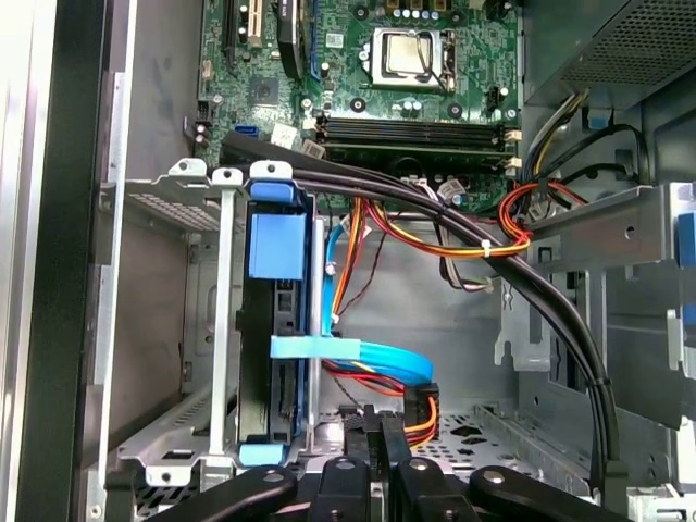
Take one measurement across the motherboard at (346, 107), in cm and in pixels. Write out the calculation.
True size ~ 24.3 cm
Edges: (198, 107), (517, 107)
Size in pixels = 517 - 198 = 319 px
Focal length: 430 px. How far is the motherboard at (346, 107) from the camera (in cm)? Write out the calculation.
Depth = focal length * true size / size in pixels = 430 * 24.3 / 319 = 32.8 cm
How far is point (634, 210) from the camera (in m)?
0.203
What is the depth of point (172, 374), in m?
0.287
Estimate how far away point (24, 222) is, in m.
0.155
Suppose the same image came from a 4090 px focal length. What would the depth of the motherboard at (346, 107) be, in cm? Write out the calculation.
Depth = focal length * true size / size in pixels = 4090 * 24.3 / 319 = 311.6 cm
